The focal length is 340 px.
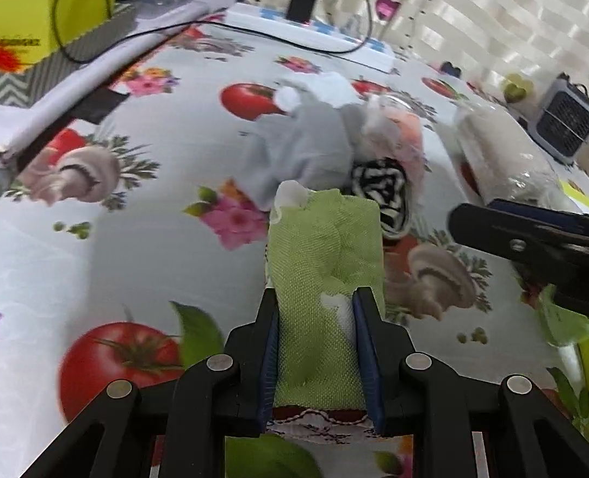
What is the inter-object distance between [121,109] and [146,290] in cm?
16.4

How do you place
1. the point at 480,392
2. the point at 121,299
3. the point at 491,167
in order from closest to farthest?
the point at 480,392 → the point at 121,299 → the point at 491,167

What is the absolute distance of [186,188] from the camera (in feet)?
0.650

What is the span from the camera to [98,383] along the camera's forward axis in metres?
0.118

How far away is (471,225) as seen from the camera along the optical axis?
13.3cm

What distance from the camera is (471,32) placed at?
450 millimetres

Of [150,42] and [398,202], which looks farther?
[150,42]

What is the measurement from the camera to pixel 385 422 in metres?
0.069

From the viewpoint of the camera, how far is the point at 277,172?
0.188 meters

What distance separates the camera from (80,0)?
0.237 metres

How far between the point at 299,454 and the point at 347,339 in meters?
0.064

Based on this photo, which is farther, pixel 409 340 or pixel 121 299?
pixel 121 299

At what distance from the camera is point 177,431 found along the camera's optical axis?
2.32 inches

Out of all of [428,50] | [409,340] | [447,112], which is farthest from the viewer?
[428,50]

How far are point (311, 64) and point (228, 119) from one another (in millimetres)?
182

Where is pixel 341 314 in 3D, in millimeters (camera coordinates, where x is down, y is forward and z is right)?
(26, 110, 15)

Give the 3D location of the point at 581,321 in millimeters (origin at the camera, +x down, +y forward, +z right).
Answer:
(63, 163, 195)

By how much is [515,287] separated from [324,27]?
0.429 m

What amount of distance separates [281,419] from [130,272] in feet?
0.345

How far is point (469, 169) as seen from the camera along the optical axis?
0.310m

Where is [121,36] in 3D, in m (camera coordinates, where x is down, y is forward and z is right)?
(-0.241, 0.314, -0.217)

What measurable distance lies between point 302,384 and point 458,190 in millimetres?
247

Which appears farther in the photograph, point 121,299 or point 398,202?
point 398,202
